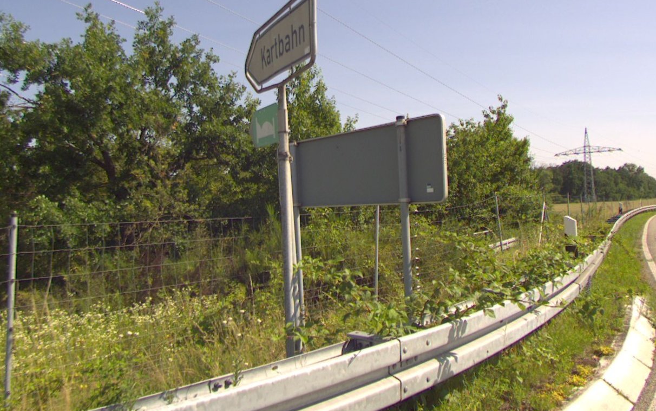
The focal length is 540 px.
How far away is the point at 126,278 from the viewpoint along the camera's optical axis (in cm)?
1040

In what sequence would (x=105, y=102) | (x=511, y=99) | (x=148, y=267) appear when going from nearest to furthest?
(x=148, y=267)
(x=105, y=102)
(x=511, y=99)

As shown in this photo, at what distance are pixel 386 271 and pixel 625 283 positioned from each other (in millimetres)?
3940

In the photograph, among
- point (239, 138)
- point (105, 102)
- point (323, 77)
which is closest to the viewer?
point (105, 102)

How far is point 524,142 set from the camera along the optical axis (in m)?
25.1

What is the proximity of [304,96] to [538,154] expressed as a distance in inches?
620

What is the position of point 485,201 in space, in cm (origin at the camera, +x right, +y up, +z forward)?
(665, 16, 2354)

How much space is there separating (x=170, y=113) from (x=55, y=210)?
3.81m

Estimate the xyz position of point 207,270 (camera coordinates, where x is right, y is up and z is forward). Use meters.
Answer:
(-2.49, -1.29, 10.88)

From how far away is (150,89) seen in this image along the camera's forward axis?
1285 cm

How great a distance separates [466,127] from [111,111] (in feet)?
47.1

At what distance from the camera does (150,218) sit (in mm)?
12287

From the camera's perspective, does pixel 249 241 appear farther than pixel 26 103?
No

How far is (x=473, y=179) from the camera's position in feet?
82.4

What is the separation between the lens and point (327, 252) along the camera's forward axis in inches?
412

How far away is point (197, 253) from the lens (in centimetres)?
1162

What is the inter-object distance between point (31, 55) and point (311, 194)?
954 cm

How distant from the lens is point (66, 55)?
1151cm

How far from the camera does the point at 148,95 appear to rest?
13212 mm

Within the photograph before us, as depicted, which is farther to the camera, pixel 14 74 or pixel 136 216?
pixel 14 74

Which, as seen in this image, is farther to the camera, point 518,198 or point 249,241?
point 518,198

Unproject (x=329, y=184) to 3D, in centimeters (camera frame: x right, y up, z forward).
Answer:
(1, 22, 603)

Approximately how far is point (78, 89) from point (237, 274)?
6286 mm
